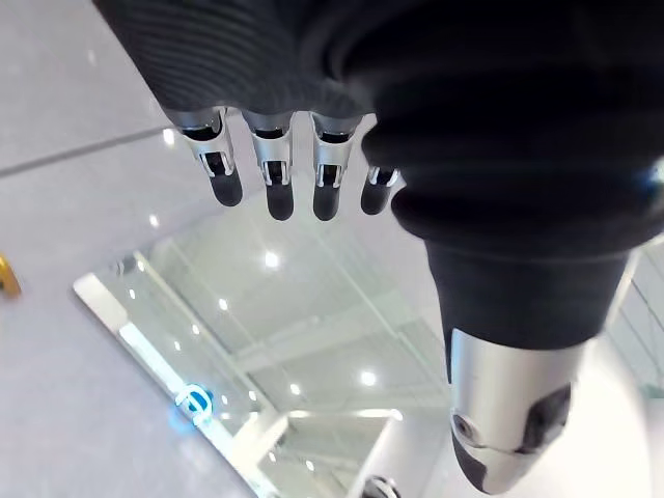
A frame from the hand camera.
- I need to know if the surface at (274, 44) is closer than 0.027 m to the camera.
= no
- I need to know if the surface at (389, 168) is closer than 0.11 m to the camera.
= yes
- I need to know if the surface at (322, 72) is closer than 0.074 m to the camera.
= yes
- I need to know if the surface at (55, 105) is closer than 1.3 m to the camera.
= yes
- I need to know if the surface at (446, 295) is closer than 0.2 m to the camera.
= yes
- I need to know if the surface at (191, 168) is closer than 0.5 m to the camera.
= no
